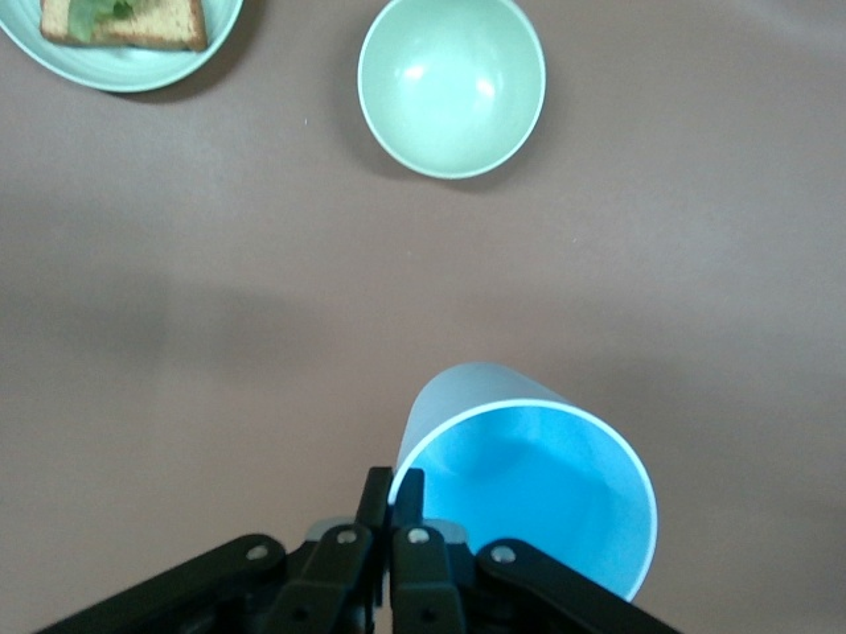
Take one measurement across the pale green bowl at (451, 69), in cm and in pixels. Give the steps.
Real span ≈ 13.4 cm
Edges: (358, 89), (543, 89)
Apparent span = 543 - 358 = 185 px
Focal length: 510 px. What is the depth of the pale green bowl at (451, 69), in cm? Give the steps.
Distance from the camera = focal length · real span / apparent span = 510 · 13.4 / 185 = 36.9 cm
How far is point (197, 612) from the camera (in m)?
0.096
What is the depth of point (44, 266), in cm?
42.8
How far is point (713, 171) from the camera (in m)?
0.442
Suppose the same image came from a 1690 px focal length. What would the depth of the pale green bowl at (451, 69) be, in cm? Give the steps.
Distance from the camera = focal length · real span / apparent span = 1690 · 13.4 / 185 = 122.4 cm
